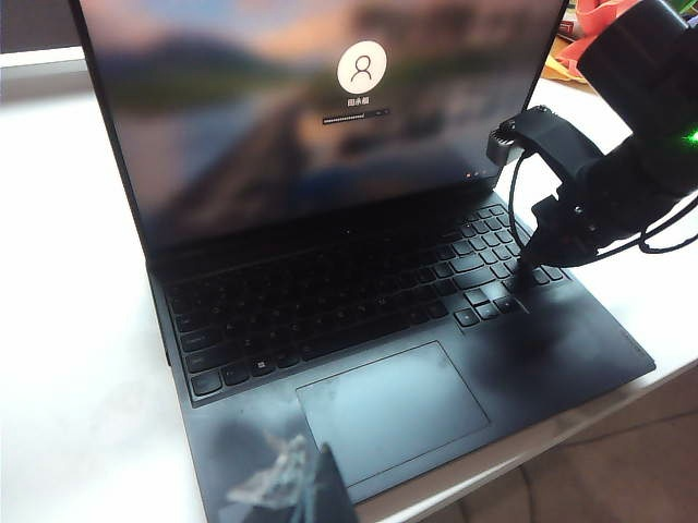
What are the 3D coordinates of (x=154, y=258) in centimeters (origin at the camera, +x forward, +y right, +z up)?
(41.2, -16.9, 0.3)

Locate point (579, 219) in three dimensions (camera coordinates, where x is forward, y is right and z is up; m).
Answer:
(0.376, 0.167, 0.033)

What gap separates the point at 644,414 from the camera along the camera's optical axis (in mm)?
1265

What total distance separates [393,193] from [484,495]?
871mm

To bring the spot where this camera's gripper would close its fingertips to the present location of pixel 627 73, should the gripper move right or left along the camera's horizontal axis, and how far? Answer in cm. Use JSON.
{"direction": "right", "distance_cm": 17.4}

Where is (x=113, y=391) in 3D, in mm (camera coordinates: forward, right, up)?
(363, -178, -94)

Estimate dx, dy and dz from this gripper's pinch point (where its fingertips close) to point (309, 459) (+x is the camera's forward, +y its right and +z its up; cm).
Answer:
(22.8, -2.3, -9.0)

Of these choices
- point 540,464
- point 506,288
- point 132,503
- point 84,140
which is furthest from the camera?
point 540,464

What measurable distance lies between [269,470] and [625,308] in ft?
1.173

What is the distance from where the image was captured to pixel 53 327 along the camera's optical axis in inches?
15.57

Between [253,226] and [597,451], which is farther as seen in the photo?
[597,451]

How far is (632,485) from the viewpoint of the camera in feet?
3.724

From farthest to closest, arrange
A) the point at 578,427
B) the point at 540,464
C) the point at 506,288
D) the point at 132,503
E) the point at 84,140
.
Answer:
1. the point at 540,464
2. the point at 84,140
3. the point at 506,288
4. the point at 578,427
5. the point at 132,503

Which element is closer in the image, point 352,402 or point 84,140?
point 352,402

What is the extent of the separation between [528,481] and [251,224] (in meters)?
0.984

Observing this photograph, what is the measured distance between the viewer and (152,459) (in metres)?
0.333

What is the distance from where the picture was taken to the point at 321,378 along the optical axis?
36.4 cm

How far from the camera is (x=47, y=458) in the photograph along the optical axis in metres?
0.326

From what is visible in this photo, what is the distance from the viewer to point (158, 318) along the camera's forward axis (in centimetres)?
39.0

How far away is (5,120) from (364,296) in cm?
49.3

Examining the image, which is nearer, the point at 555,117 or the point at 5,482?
the point at 5,482

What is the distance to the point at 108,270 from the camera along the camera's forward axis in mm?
441

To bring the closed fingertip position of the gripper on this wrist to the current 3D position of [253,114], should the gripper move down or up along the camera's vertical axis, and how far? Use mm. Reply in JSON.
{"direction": "up", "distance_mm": 143}

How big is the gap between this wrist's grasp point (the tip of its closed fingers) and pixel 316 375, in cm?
27.5

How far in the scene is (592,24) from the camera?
77.7 centimetres

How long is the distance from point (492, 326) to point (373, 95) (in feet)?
0.691

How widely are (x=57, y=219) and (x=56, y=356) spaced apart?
6.41 inches
